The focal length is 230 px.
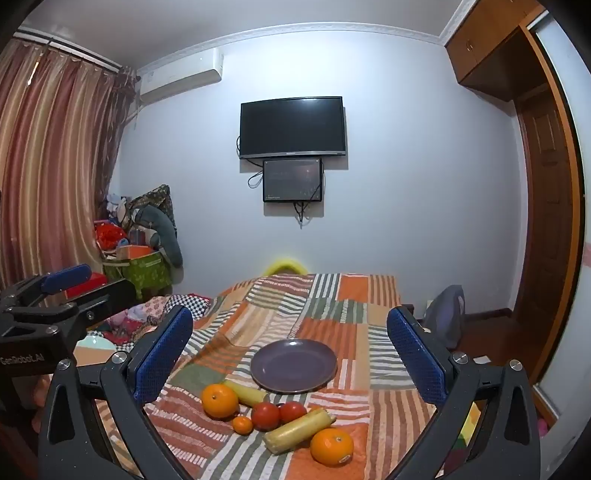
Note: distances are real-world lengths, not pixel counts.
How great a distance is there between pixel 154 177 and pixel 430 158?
2.19 meters

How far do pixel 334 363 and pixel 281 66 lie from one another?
1.89 m

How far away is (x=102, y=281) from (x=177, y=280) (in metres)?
0.92

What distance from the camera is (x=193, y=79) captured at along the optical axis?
1429mm

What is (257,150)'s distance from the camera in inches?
57.82

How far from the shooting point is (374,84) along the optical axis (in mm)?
1358

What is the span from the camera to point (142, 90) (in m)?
1.45

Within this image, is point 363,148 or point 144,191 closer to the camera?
point 363,148

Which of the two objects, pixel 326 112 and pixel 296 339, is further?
pixel 326 112

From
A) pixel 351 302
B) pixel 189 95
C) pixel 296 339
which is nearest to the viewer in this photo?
pixel 296 339

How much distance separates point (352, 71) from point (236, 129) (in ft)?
3.23

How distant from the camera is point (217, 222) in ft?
5.41

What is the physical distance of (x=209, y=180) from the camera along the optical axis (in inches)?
63.52

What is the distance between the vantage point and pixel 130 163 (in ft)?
5.53

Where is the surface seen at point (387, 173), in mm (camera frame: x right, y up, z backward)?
(625, 456, -1449)

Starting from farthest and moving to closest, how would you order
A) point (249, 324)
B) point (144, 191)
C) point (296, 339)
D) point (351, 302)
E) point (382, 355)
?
point (144, 191) > point (351, 302) > point (249, 324) > point (296, 339) > point (382, 355)

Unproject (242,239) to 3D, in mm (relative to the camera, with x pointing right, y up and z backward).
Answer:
(-381, 7, -1642)

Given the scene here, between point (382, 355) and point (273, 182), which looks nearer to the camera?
point (382, 355)

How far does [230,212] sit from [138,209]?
76.9 cm

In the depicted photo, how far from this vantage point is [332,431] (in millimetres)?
244

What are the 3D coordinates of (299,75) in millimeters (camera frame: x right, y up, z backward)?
(38, 1232, -1421)

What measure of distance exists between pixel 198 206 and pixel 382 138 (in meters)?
1.44

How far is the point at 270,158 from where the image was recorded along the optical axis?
58.05 inches
